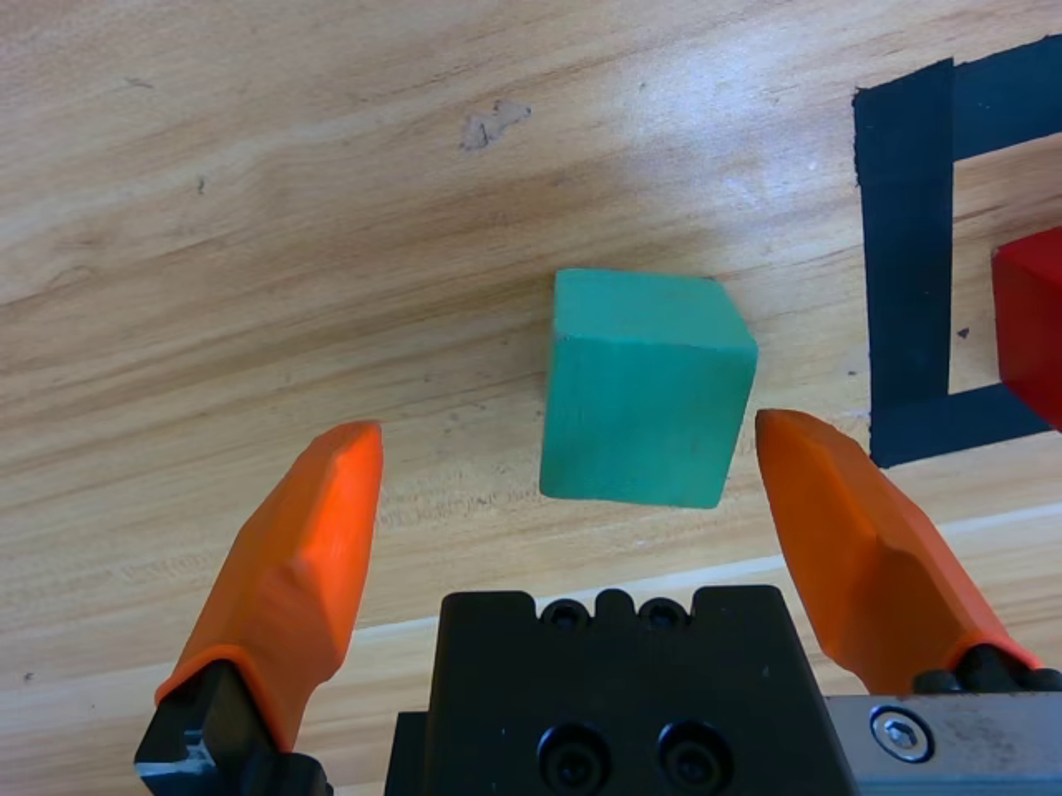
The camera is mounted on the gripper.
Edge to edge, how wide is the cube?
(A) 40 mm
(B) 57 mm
A
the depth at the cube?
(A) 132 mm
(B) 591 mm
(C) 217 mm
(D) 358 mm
A
